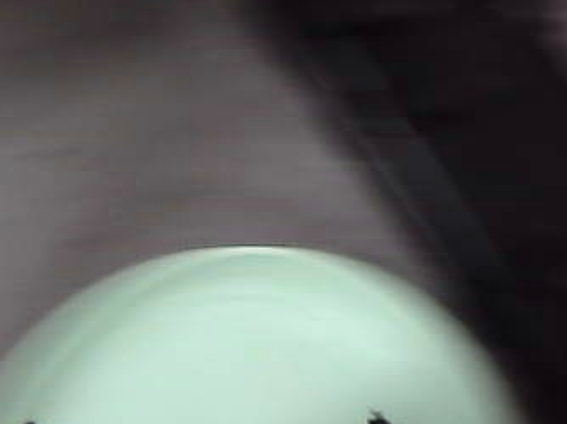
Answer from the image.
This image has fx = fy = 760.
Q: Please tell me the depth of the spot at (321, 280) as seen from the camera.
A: about 12.2 in
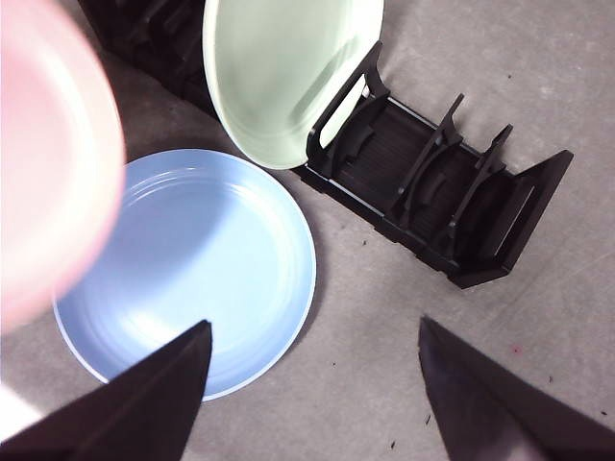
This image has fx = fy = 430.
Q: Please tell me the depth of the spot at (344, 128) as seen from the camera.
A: about 15.0 in
